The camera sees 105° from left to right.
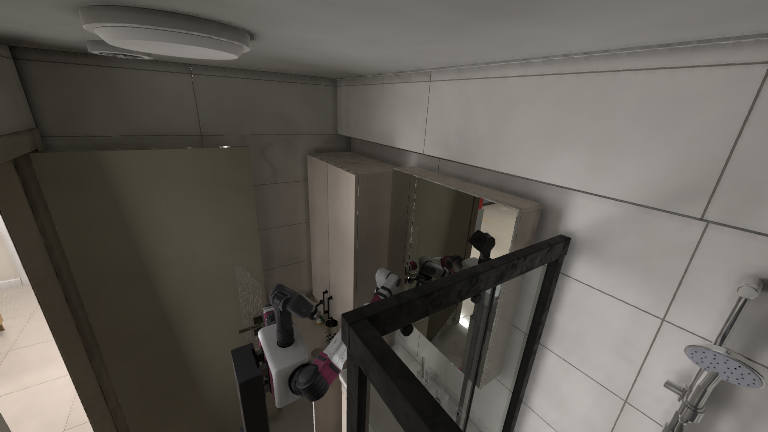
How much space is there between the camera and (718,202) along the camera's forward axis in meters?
0.593

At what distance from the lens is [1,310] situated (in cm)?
320.5

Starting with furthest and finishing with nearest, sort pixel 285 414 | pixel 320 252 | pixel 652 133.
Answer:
pixel 285 414
pixel 320 252
pixel 652 133

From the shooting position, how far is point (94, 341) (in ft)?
4.900

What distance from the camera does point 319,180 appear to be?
5.886 ft

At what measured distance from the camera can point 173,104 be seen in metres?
1.464

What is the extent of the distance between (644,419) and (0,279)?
593.9cm

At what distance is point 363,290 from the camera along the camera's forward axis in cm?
166.7

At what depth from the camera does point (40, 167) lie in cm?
117.2

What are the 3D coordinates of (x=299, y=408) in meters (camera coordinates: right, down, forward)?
(-0.668, 1.521, 2.338)

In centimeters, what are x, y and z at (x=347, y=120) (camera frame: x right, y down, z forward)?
(-22.7, -59.3, 183.7)

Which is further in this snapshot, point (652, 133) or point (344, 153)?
point (344, 153)

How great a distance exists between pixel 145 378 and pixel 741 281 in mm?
2453

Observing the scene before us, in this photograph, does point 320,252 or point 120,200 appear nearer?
point 120,200

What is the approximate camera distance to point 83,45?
3.413ft

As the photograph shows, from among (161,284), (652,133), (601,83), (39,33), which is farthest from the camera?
(161,284)

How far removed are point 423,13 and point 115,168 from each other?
1.483m

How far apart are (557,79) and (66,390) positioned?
385.7 centimetres

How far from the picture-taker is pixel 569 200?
921 millimetres

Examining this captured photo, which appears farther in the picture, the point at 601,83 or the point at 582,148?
the point at 582,148

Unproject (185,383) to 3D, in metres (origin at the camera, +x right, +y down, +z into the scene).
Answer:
(-1.194, 1.007, 1.780)

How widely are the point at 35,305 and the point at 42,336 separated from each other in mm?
709

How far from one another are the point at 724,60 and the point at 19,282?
602.8 cm
